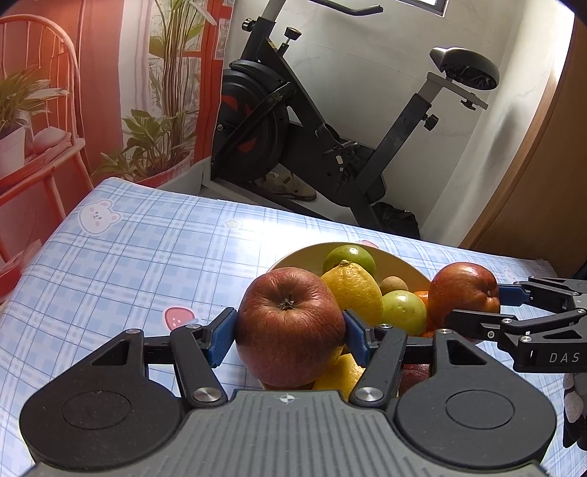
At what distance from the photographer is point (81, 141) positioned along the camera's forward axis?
18.41 inches

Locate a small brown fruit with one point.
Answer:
(393, 284)

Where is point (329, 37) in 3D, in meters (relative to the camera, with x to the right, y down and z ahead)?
(0.169, -0.859, 0.875)

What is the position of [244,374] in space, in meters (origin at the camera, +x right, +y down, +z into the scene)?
(-0.032, 0.092, 0.181)

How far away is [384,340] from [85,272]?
0.832ft

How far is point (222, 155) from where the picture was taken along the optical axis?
1044mm

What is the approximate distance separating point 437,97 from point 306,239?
96.0cm

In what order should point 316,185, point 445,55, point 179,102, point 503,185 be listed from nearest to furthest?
point 503,185, point 445,55, point 179,102, point 316,185

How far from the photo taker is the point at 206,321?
0.206 meters

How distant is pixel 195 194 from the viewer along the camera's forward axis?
41.98 inches

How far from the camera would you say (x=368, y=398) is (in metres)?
0.058

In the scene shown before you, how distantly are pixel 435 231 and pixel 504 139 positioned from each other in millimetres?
467

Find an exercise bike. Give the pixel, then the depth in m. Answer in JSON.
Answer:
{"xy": [294, 121], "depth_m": 0.918}

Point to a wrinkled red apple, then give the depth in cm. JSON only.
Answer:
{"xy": [290, 323], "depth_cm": 11.6}

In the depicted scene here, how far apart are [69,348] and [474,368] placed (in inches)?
9.82

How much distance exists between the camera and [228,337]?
0.117 m

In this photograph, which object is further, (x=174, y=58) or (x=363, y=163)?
(x=363, y=163)

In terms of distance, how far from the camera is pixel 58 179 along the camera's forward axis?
447 millimetres

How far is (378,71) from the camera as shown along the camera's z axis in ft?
2.913

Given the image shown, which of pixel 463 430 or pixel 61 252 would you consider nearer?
pixel 463 430
